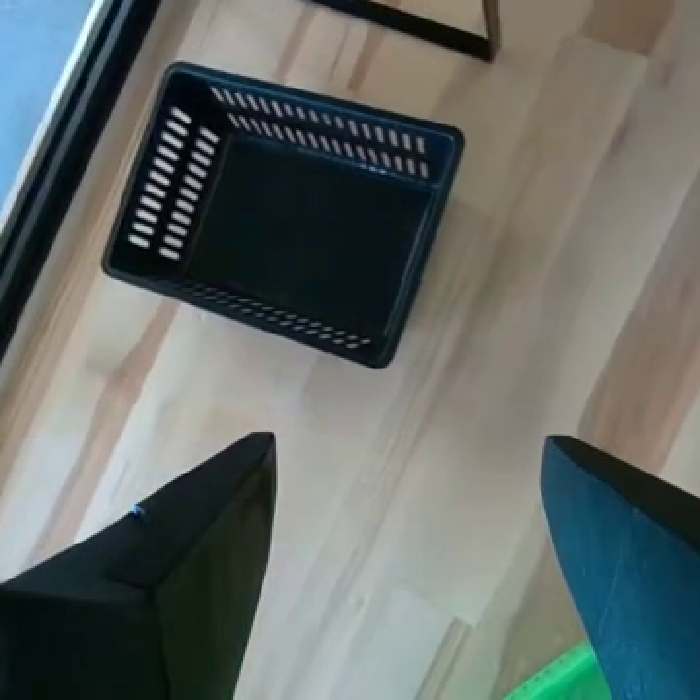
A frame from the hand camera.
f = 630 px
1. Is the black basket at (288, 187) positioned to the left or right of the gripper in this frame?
left
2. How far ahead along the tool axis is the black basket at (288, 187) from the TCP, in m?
0.269 m
